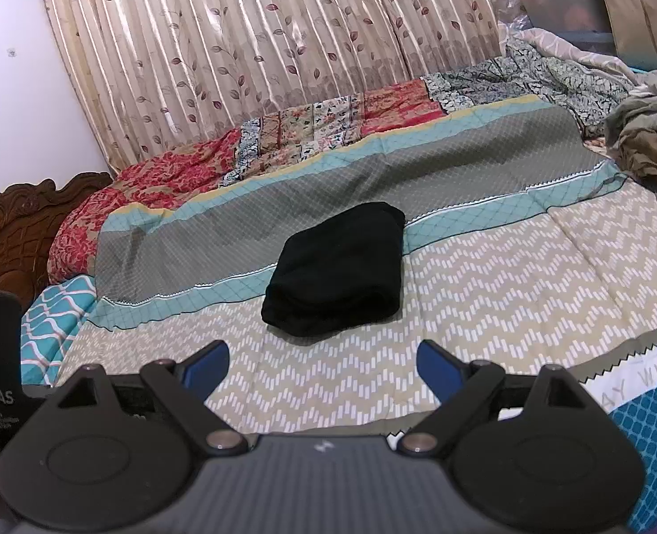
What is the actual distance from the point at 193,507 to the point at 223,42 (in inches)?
58.72

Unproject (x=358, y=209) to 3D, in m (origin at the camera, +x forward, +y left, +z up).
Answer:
(0.530, -0.048, 0.094)

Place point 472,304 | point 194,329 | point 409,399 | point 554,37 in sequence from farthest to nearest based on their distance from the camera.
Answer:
1. point 554,37
2. point 194,329
3. point 472,304
4. point 409,399

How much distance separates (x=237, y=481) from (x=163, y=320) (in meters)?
0.673

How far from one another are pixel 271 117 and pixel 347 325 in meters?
0.918

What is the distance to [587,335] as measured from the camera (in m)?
0.246

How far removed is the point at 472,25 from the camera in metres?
1.037

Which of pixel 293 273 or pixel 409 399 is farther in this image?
pixel 293 273

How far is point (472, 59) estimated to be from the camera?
1135 millimetres

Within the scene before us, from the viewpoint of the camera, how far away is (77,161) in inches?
46.41

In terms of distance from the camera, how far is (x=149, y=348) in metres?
0.556

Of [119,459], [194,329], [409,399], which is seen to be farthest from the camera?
[194,329]

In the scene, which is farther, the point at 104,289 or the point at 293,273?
the point at 104,289

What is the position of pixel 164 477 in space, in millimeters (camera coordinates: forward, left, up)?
(42, 27, -35)

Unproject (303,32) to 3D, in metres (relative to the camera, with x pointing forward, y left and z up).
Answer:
(1.098, 0.097, 0.950)

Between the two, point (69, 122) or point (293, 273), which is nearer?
point (293, 273)

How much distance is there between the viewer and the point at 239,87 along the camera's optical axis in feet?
3.971

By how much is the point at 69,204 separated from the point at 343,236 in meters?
1.269

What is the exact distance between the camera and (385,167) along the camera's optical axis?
0.661 m

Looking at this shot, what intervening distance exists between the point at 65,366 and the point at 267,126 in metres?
0.976

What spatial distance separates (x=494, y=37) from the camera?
1030 millimetres

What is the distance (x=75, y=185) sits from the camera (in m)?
1.110

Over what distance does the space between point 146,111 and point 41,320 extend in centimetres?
107.0
